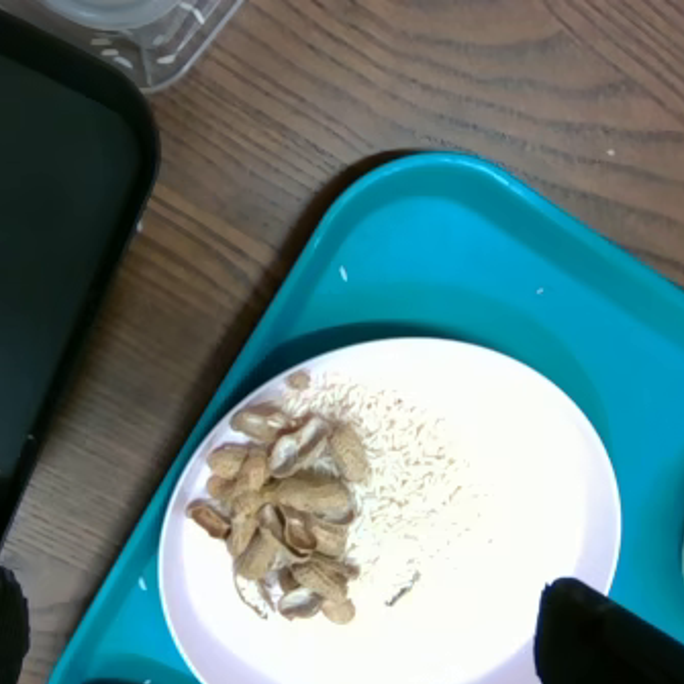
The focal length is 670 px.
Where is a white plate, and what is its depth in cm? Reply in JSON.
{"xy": [437, 676], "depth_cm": 29.7}
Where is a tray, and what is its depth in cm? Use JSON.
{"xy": [448, 256], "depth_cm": 25.2}
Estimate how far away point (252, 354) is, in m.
0.242
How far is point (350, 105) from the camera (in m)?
0.236
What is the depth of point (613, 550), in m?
0.268
